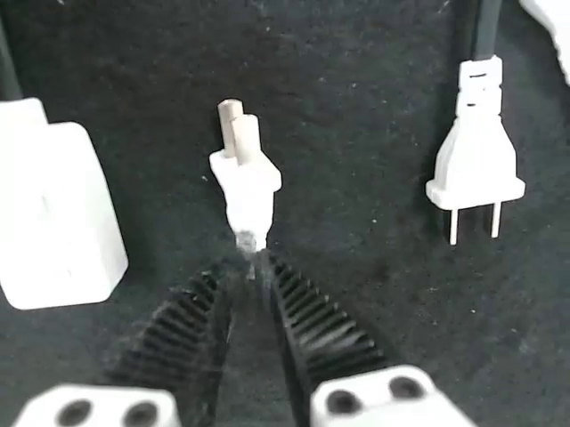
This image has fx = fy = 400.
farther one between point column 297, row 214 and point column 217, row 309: point column 297, row 214
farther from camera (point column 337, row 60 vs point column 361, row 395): point column 337, row 60
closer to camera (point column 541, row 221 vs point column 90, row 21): point column 90, row 21
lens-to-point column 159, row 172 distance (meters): 0.117
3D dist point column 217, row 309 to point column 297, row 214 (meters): 0.039
